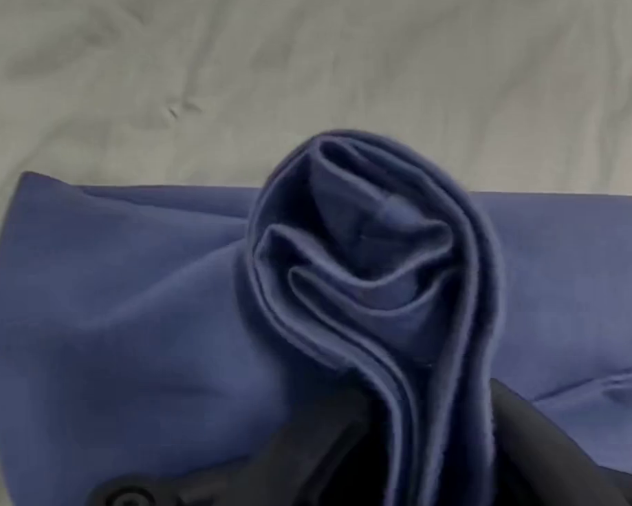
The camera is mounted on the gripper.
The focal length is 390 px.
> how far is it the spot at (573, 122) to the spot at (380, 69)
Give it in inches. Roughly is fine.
4 inches
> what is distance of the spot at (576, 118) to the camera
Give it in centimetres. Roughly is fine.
Estimated at 16 centimetres.
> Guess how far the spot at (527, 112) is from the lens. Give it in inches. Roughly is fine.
About 6 inches.
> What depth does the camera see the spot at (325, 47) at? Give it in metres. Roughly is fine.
The camera is 0.15 metres from the spot at (325, 47).
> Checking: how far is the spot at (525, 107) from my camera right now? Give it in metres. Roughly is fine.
Estimated at 0.15 metres.
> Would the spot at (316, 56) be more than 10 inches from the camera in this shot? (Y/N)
N
